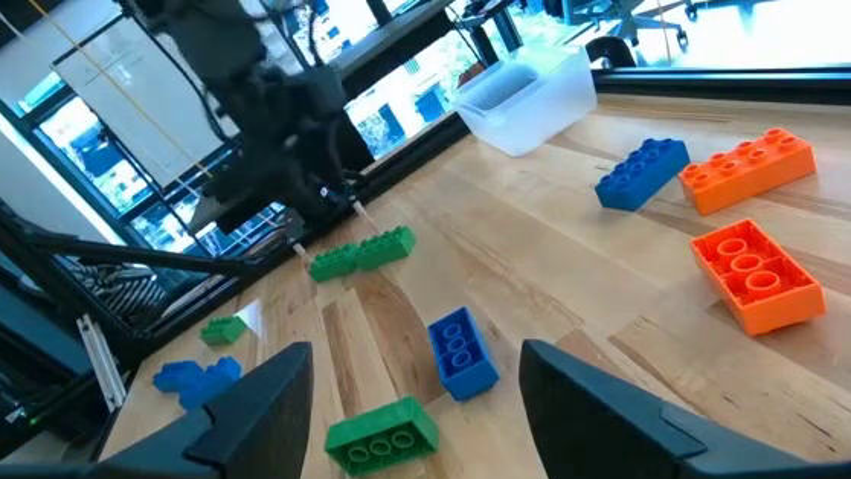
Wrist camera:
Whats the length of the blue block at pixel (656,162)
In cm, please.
7.3 cm.
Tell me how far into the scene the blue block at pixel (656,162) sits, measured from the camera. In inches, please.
14.7 in.
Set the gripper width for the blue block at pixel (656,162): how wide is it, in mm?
34 mm.
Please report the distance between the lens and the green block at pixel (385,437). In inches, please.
11.7 in.
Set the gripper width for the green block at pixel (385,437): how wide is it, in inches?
1.5 in.
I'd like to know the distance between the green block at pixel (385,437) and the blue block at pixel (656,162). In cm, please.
28.7 cm.
